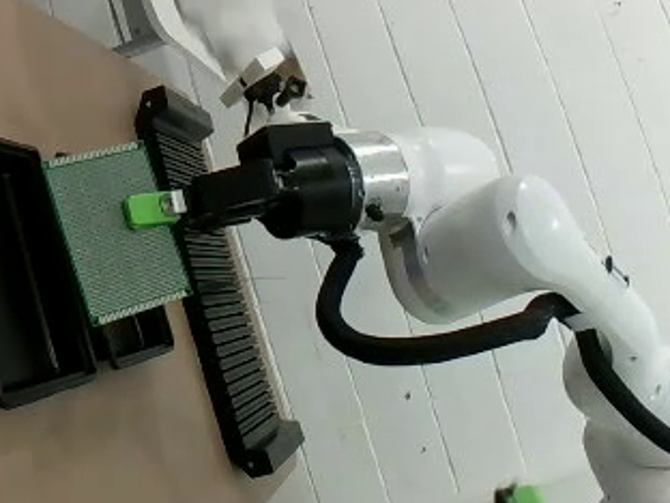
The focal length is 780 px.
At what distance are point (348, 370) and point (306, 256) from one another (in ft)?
1.091

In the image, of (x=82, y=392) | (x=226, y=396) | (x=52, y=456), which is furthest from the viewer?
(x=226, y=396)

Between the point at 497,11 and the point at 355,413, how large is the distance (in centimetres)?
118.1

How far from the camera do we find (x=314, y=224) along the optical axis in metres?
0.599

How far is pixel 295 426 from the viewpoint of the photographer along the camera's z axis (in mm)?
1034

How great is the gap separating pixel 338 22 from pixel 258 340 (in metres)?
1.347

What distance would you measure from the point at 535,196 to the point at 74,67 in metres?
0.495

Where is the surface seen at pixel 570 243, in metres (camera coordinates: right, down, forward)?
(0.180, -0.006, 0.578)

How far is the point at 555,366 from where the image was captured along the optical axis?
1975mm

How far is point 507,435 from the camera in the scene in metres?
1.986

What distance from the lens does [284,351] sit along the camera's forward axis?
2126 mm

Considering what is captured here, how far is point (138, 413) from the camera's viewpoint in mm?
686

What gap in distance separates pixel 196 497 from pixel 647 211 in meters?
1.619

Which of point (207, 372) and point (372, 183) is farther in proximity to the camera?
point (207, 372)

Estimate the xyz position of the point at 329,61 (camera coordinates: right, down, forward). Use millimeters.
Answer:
(-13, -544, 2184)

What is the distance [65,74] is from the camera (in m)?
0.746

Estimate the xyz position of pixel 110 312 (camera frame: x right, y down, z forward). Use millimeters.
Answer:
(-151, 41, 508)

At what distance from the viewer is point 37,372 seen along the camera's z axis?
542 millimetres

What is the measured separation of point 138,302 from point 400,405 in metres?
1.603

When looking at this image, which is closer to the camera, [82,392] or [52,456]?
[52,456]

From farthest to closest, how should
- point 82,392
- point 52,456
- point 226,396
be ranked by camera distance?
point 226,396 → point 82,392 → point 52,456

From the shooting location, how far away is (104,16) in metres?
2.278
